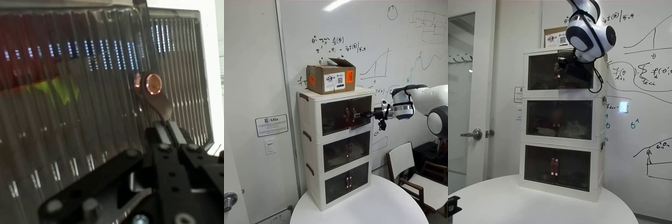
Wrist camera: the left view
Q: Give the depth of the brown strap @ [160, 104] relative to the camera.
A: 7.8 in
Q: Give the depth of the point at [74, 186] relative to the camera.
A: 3.8 in
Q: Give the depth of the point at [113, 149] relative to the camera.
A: 8.1 in
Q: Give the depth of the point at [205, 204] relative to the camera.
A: 3.4 in
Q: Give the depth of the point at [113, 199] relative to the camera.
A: 4.1 in
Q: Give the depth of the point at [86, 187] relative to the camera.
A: 3.8 in
